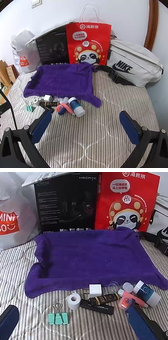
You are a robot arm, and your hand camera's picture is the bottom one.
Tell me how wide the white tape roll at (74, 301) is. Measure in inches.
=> 1.1
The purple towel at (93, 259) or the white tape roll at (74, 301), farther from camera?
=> purple towel
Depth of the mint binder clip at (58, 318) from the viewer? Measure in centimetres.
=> 26.9
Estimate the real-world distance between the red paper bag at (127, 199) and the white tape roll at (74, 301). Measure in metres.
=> 0.385
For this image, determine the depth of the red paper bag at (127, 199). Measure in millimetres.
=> 391
